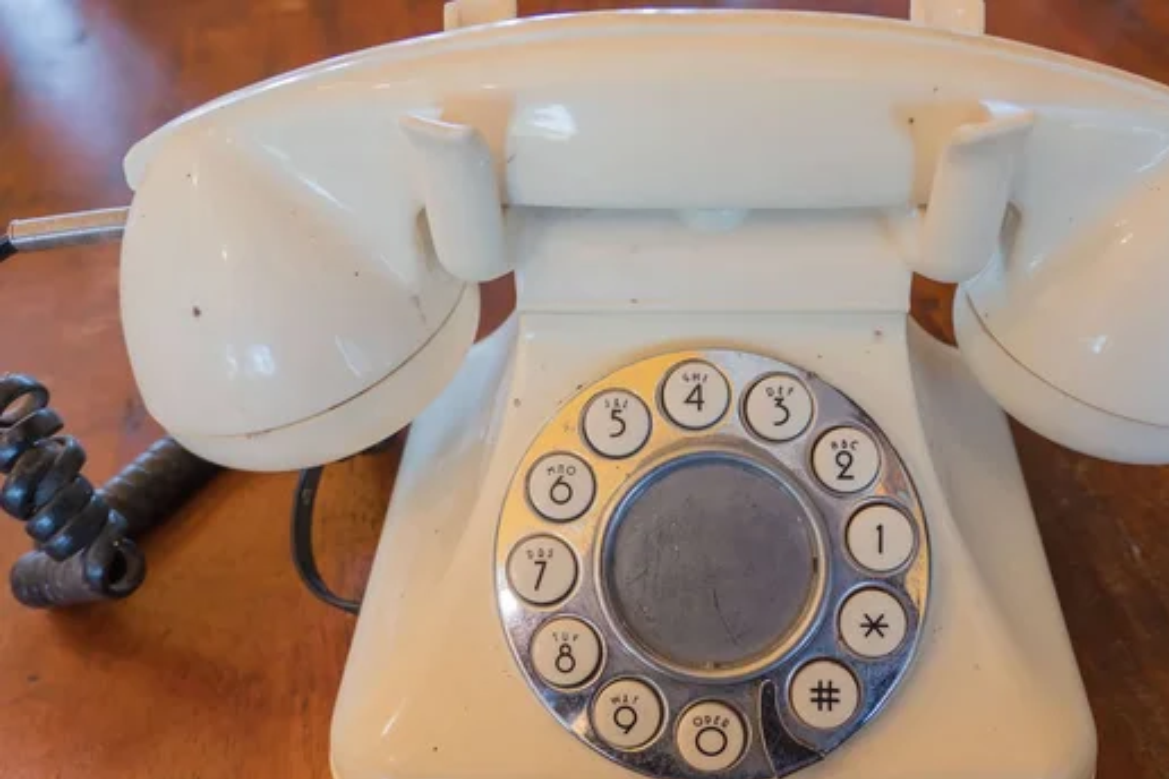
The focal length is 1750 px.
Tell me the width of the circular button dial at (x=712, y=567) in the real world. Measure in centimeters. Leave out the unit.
8.9

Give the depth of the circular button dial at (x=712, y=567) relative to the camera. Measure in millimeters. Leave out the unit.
332

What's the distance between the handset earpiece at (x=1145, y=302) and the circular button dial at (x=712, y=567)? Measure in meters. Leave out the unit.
0.094

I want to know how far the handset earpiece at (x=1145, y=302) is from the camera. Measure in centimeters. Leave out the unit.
31.7

